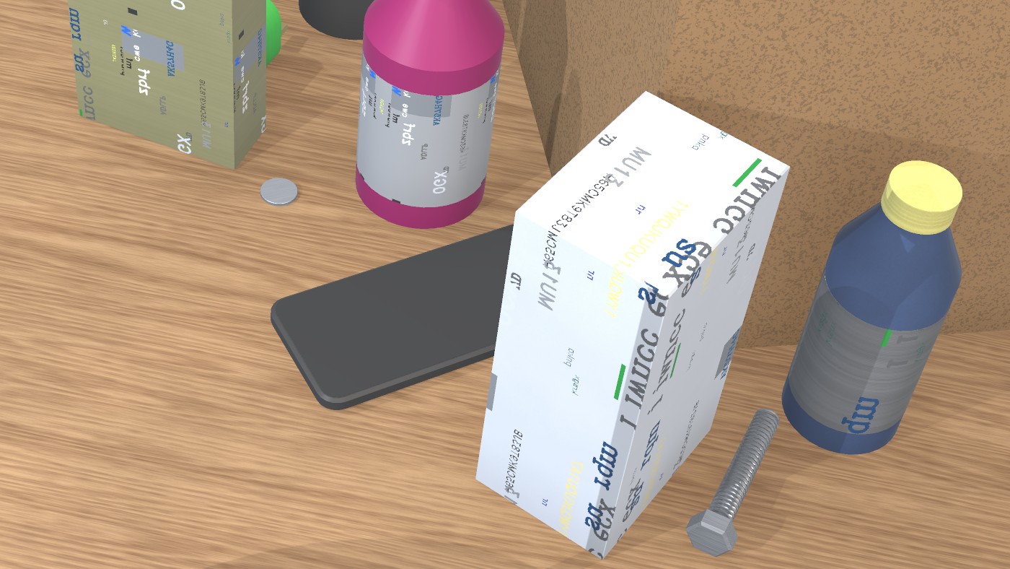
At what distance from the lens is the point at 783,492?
76.3 centimetres

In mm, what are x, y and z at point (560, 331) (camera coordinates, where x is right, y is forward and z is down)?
(21, 656, 18)

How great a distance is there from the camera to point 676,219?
0.636 meters

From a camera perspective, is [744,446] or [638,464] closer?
[638,464]

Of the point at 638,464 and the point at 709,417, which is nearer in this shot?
the point at 638,464

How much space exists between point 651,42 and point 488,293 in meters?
0.171

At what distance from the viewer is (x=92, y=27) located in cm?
83.4

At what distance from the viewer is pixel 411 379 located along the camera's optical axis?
0.777 m

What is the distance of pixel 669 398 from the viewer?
68.4 centimetres

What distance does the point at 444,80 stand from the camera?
30.84 inches

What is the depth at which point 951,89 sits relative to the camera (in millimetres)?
716

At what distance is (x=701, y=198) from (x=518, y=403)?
0.118 meters

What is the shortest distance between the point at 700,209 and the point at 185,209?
1.008 ft

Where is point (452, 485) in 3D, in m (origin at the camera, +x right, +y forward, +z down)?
(-0.023, 0.747, 0.087)

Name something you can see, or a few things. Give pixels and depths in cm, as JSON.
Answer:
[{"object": "bottle", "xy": [876, 314], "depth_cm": 71.6}, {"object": "phone", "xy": [397, 320], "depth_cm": 79.8}]

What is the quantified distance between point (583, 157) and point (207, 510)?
223 millimetres

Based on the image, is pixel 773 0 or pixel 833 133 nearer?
pixel 773 0

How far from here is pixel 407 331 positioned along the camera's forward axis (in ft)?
2.605
